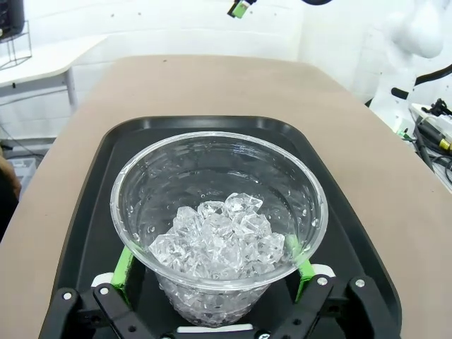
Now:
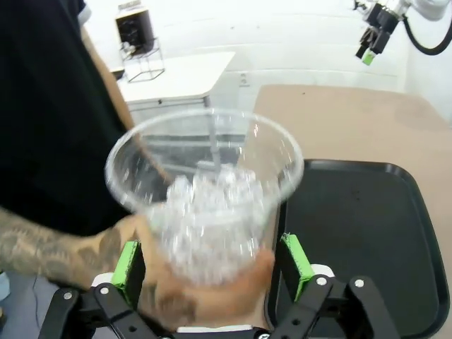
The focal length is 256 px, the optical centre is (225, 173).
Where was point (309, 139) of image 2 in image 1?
[156, 99]
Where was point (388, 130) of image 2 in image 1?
[264, 88]
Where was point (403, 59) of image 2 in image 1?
[294, 45]
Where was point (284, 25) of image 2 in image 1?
[167, 12]
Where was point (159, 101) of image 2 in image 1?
[14, 85]
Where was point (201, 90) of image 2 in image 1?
[56, 69]
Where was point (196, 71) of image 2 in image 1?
[60, 54]
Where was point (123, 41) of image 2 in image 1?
out of view
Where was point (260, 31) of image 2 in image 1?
[142, 18]
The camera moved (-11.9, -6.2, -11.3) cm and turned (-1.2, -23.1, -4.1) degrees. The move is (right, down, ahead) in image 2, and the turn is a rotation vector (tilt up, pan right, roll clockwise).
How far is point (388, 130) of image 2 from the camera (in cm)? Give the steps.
In image 1: (264, 88)
Lens distortion: too large to triangulate
Depth by eye ≈ 52.8 cm
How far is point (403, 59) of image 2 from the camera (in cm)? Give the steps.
In image 1: (294, 45)
Lens distortion: too large to triangulate
Depth by eye ≈ 133.2 cm
